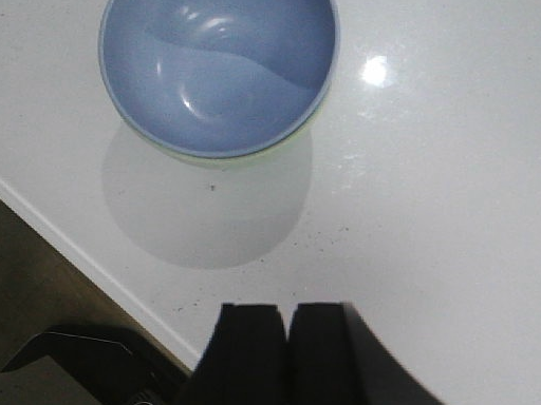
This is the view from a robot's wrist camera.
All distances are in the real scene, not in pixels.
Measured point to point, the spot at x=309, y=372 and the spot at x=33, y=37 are 15 in apart.
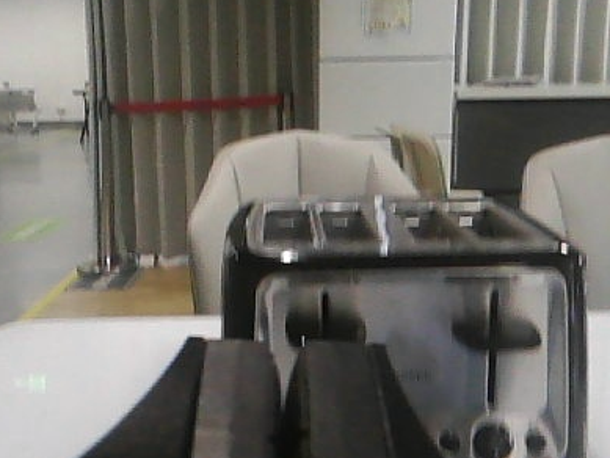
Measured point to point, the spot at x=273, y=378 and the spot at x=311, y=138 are 62 in apart.
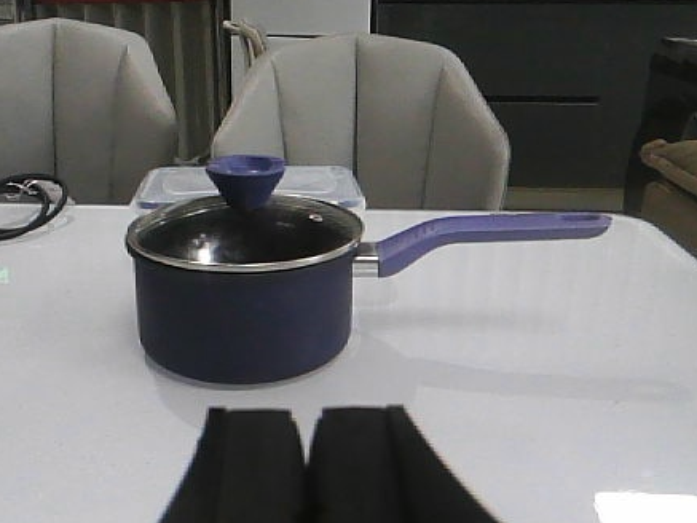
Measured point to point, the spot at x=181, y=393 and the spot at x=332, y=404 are 4 in apart.
